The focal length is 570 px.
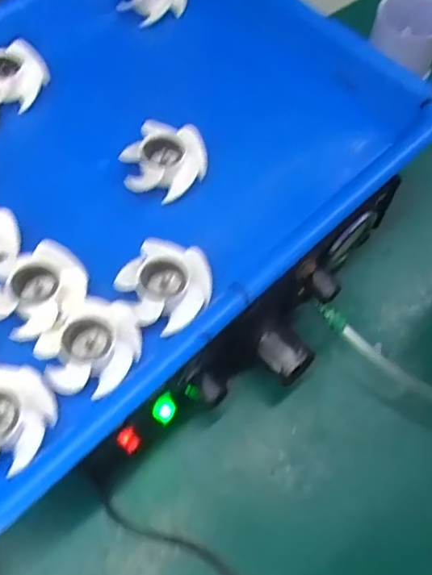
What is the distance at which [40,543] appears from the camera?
0.304m

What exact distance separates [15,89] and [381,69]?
218 mm

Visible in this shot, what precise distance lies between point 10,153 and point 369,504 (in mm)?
292

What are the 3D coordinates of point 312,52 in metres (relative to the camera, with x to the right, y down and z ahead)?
(0.061, -0.148, 0.346)

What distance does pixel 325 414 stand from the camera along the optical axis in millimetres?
333

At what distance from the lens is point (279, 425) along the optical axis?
0.331m

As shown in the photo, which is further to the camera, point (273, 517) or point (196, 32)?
point (196, 32)

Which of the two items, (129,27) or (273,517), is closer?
(273,517)

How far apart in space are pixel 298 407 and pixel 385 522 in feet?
0.251

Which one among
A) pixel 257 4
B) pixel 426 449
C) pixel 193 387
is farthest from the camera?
pixel 257 4

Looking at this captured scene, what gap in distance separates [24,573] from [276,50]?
0.332 m

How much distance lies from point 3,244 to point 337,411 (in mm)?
206

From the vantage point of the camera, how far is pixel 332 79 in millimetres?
343

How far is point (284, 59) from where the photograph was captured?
1.165 feet

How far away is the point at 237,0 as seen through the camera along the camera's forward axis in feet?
1.191

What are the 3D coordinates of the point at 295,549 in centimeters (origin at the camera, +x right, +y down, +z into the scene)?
(4.3, 13.8, 30.5)

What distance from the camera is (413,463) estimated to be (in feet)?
1.063

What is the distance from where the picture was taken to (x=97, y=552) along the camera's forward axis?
0.300m

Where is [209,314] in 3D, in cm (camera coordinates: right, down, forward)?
(-0.3, 1.2, 26.4)

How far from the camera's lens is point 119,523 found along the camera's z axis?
0.304 metres

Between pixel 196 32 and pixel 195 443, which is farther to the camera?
pixel 196 32

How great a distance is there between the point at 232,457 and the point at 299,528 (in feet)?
0.167

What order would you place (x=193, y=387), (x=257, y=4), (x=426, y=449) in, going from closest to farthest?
1. (x=193, y=387)
2. (x=426, y=449)
3. (x=257, y=4)
